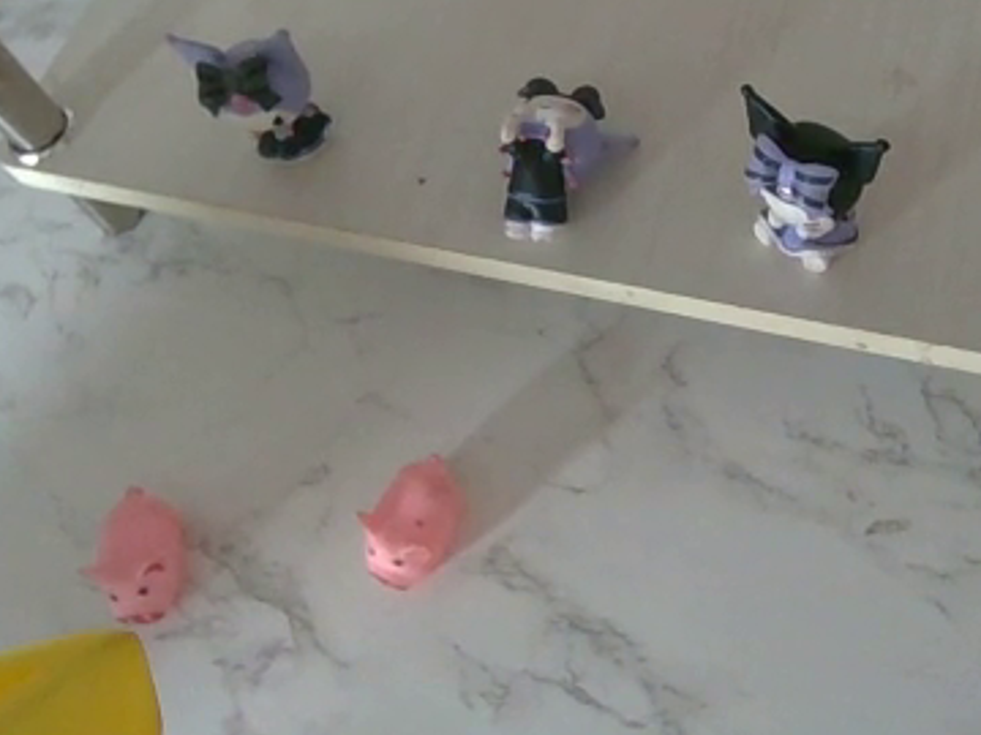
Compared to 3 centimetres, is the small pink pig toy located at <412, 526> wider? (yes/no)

Yes.

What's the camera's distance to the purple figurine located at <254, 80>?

39 centimetres.

